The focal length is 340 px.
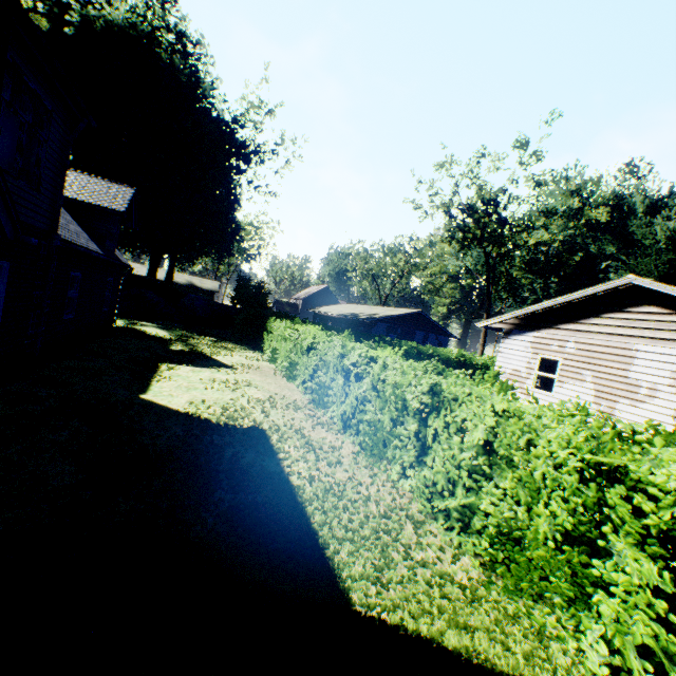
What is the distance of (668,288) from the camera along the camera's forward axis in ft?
34.8

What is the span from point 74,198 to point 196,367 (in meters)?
8.91

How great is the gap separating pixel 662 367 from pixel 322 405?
35.8 ft

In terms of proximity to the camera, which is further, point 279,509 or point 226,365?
point 226,365

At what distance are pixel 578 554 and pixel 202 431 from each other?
254 inches

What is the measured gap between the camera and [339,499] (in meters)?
5.52

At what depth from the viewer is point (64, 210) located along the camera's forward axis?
13.4 m

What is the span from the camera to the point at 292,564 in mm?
3869

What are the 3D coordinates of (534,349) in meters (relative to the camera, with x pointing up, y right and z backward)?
(-0.49, 8.67, -14.88)

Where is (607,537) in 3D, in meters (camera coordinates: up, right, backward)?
(-2.02, 2.74, -3.43)

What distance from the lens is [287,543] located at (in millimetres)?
4234

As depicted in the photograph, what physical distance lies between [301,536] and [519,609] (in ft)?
8.77

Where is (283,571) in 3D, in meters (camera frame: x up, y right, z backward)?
(-2.66, -0.62, -3.85)

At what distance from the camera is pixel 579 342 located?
13234mm

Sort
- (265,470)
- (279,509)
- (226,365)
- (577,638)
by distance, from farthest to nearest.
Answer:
(226,365)
(265,470)
(279,509)
(577,638)

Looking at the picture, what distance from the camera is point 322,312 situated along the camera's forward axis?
46969mm

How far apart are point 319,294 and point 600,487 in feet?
252

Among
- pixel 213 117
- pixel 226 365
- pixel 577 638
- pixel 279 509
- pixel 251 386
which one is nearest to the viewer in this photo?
pixel 577 638

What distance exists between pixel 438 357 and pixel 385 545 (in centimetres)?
2677

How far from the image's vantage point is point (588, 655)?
337 cm

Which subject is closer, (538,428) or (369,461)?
(538,428)

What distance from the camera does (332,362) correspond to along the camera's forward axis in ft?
34.5

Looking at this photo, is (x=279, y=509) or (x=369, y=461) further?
(x=369, y=461)
